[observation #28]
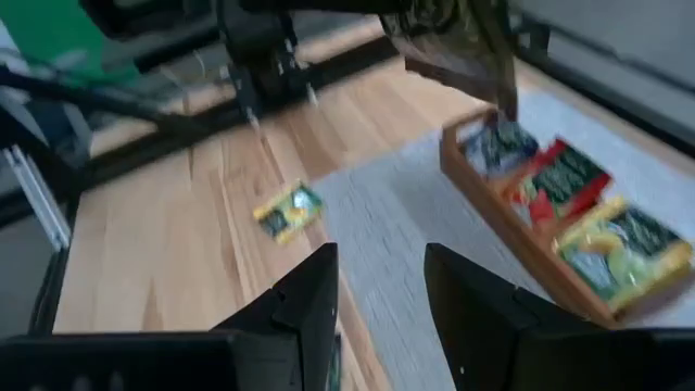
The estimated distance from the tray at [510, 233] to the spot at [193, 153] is 0.49 metres.
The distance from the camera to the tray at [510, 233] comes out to 0.34 metres.
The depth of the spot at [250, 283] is 0.39 metres.
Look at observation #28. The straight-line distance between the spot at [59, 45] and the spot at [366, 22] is 1.69 metres.
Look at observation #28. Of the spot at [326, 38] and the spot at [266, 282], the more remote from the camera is the spot at [326, 38].
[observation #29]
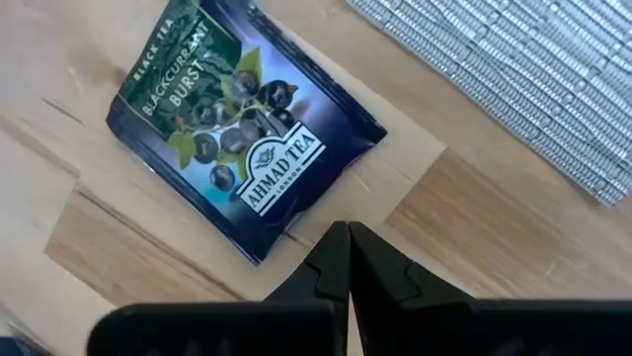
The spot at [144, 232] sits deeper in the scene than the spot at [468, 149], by 0.03 metres.
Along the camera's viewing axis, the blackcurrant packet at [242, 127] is 0.11 metres out.
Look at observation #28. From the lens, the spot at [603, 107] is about 0.45 metres away.
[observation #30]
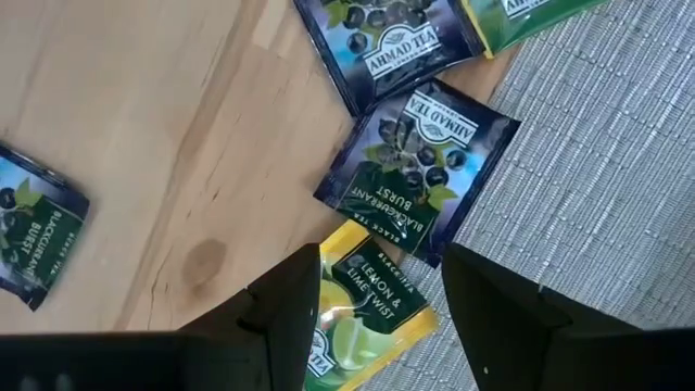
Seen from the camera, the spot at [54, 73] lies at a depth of 0.17 metres.
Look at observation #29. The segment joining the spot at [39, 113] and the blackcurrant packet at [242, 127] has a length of 0.08 metres.
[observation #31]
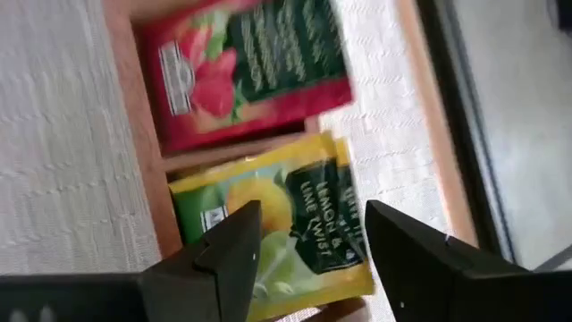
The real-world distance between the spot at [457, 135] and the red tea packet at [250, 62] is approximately 0.19 metres.
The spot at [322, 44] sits 0.12 metres from the camera.
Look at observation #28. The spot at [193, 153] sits 0.58 metres from the camera.
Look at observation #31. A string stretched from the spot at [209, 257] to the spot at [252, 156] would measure 0.07 metres.
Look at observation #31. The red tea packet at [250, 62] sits 0.13 metres from the camera.
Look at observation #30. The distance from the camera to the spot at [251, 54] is 0.17 metres.
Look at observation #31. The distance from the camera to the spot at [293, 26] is 0.12 metres.
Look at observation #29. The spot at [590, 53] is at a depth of 0.09 metres.
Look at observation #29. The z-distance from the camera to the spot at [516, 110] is 0.09 metres.
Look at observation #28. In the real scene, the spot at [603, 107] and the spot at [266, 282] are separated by 0.47 metres, point to point.
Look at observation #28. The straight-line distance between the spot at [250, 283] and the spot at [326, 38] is 0.54 metres.
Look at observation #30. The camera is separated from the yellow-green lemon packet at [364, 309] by 0.17 metres.
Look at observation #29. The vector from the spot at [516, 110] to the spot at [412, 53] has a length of 0.03 metres.
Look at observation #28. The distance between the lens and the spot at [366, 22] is 0.73 metres.
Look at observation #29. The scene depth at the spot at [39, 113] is 0.12 metres.
